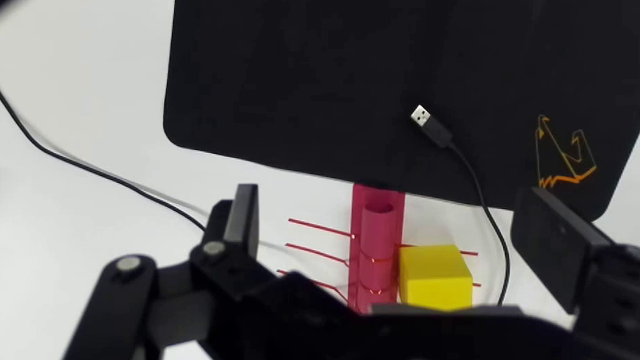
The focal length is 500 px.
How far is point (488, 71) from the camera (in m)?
0.37
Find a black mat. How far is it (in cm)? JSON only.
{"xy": [341, 55], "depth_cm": 37.7}
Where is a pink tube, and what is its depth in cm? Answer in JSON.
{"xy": [378, 240], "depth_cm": 40.1}
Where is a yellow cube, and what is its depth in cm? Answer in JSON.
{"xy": [435, 278], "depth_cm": 38.0}
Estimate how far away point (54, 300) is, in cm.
48.5
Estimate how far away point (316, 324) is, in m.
0.09
